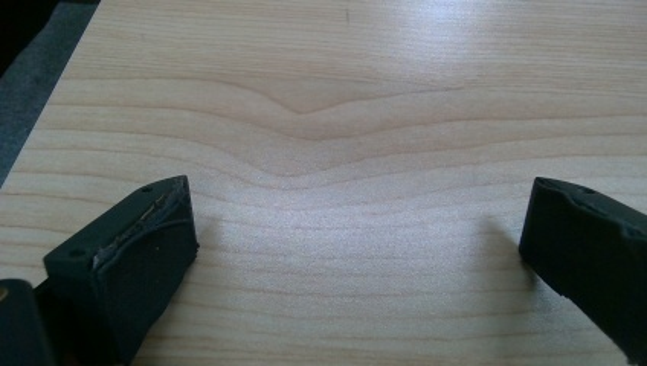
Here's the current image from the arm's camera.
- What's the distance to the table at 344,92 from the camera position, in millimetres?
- It's roughly 119 millimetres from the lens.
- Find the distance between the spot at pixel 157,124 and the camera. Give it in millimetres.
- 114 millimetres from the camera.
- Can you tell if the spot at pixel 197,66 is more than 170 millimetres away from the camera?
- No.
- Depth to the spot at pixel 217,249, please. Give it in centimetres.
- The camera is 9.6 centimetres from the spot at pixel 217,249.
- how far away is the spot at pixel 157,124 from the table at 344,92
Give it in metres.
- It comes to 0.066 metres.
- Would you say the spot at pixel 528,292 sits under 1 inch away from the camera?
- No.
